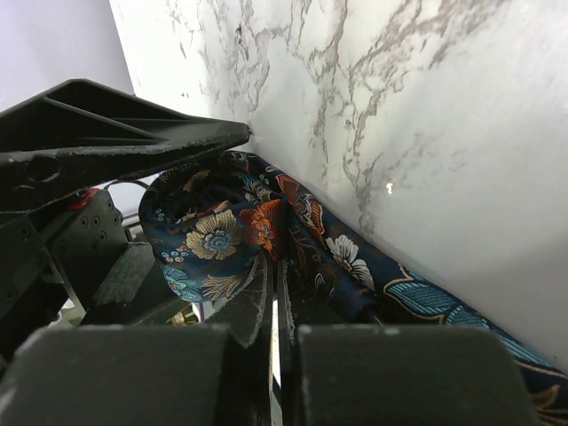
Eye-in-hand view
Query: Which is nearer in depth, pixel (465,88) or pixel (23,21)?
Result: pixel (465,88)
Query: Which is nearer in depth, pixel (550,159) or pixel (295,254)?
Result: pixel (550,159)
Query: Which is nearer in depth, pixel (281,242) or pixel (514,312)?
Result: pixel (514,312)
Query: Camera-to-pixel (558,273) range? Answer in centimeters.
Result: 5.6
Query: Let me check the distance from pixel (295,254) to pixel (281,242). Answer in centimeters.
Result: 0.9
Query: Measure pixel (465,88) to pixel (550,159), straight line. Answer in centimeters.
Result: 1.8
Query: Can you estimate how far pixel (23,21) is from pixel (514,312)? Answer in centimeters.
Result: 64.8
